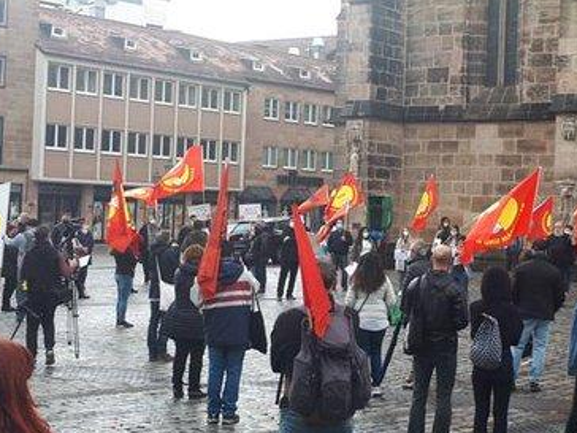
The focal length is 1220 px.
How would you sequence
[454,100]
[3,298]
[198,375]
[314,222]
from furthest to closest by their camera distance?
[314,222], [454,100], [3,298], [198,375]

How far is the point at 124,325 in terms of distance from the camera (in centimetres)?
2016

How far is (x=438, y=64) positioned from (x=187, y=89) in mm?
34794

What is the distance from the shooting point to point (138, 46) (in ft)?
213

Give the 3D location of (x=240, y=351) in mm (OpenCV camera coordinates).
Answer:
(-451, 1279, 11715)

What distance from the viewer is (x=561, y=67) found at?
92.7ft

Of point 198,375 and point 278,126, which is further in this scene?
point 278,126

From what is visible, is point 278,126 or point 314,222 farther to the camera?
point 278,126

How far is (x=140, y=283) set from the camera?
31.0 m

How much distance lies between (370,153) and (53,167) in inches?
1220

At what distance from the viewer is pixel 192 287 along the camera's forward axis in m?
12.9

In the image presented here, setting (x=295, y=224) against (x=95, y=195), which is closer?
(x=295, y=224)

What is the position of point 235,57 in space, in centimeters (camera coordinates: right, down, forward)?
(-303, -914, 7055)

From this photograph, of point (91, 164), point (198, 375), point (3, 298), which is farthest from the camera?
point (91, 164)

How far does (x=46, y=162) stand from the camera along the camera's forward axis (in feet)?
196

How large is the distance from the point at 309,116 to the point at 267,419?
201ft

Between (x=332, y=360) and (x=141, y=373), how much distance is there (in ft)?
27.7

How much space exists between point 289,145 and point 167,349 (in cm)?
5452

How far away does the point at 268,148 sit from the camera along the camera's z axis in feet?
230

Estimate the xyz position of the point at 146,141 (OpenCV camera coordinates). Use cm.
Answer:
(-730, -387, 6404)

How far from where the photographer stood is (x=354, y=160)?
32.1 meters

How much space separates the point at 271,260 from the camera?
134 ft

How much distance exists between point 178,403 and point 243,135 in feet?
184
